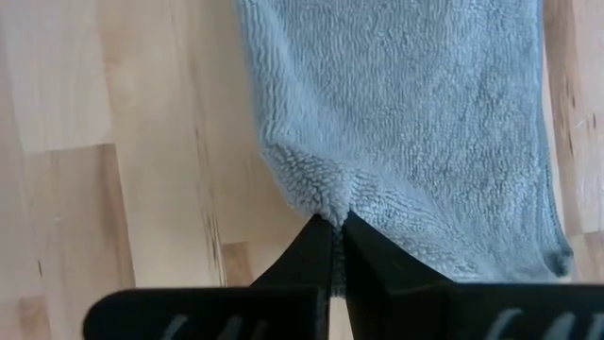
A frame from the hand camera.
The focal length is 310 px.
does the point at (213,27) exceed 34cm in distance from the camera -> no
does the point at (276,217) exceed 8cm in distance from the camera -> yes
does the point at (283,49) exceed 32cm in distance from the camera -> no
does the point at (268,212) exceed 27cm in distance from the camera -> no
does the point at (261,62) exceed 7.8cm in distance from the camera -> yes
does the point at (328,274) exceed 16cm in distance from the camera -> no
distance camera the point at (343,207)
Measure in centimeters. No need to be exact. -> 10
